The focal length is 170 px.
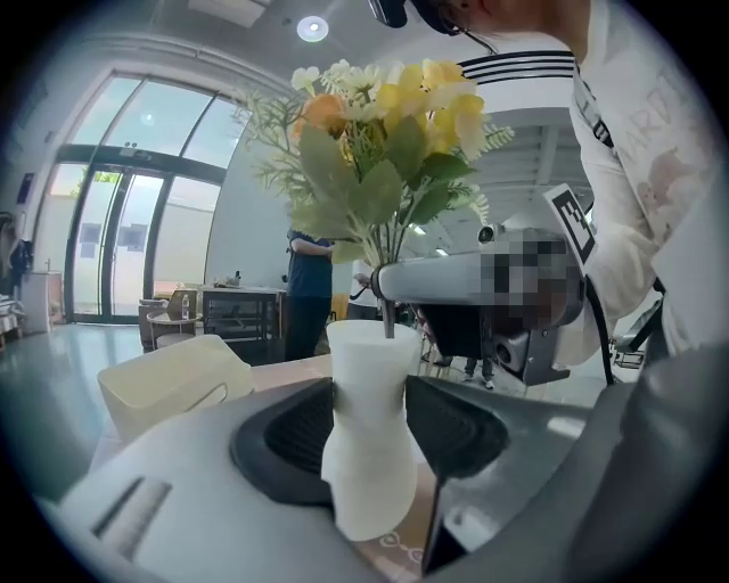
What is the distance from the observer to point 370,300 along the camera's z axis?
2.225 meters

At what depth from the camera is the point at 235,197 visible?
223.3 centimetres

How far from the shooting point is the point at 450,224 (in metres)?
3.505

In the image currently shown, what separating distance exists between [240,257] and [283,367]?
9.475ft

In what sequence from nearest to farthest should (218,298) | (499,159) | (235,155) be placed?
(218,298), (499,159), (235,155)

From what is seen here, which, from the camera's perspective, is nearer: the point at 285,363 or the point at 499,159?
the point at 285,363

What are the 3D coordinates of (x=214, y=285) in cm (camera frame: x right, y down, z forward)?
(-140.6, -6.6, 129.1)

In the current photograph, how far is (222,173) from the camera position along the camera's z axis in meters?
2.056

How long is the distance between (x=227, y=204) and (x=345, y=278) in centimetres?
289.1

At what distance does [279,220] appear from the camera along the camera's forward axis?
2.822m

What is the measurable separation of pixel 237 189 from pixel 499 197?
4240 mm

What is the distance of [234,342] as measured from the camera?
68.65 inches

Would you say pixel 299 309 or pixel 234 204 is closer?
pixel 299 309

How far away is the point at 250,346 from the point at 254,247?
5.655 feet

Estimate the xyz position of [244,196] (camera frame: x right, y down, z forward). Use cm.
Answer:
(-206.7, -163.0, 233.0)

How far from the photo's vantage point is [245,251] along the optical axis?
2.503m

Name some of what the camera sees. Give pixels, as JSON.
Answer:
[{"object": "white waisted vase", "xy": [370, 456]}]

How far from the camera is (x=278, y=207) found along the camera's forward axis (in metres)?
2.770
